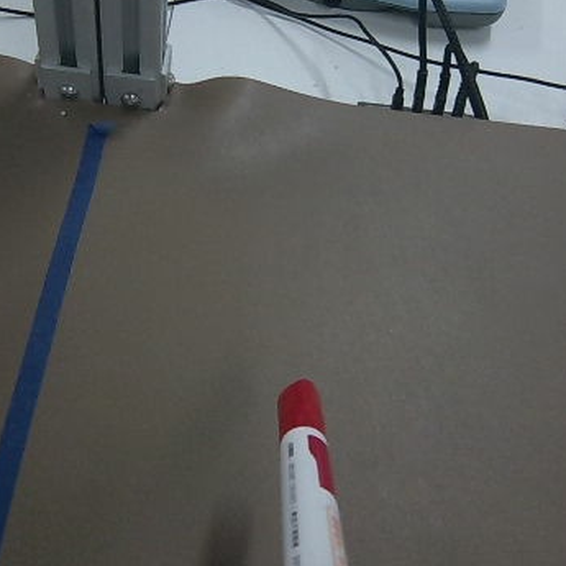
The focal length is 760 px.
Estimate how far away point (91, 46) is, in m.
0.386
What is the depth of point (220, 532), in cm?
28.4
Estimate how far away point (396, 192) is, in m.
0.405
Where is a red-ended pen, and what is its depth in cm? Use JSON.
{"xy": [312, 532], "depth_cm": 18.3}
